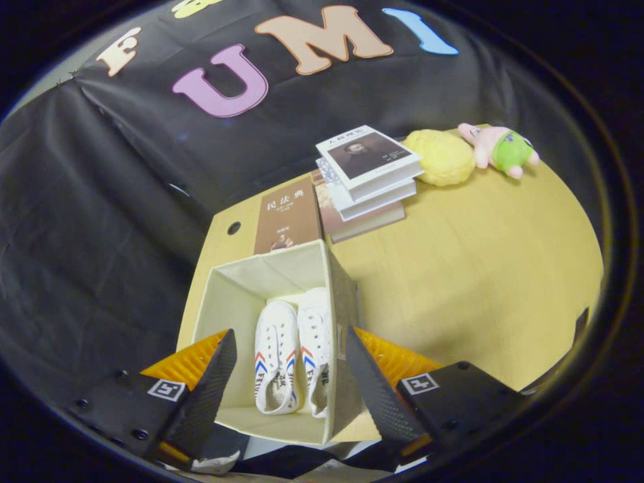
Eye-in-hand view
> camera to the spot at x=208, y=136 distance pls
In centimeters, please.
Its depth is about 68.9 cm.
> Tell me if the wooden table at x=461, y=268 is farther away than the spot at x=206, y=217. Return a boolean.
False
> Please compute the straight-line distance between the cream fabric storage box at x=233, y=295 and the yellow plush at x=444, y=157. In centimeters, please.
Just about 51.9 cm.
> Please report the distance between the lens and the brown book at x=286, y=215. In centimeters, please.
55.1 cm, roughly.
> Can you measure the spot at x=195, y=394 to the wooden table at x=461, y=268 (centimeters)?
Somewhere around 40.6 cm.
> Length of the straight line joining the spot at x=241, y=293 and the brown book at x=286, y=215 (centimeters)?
They're about 26.7 cm apart.
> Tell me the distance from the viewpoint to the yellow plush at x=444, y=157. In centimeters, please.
The camera is 38.4 cm from the yellow plush at x=444, y=157.
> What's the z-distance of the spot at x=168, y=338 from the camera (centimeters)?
Close to 61.9 cm.
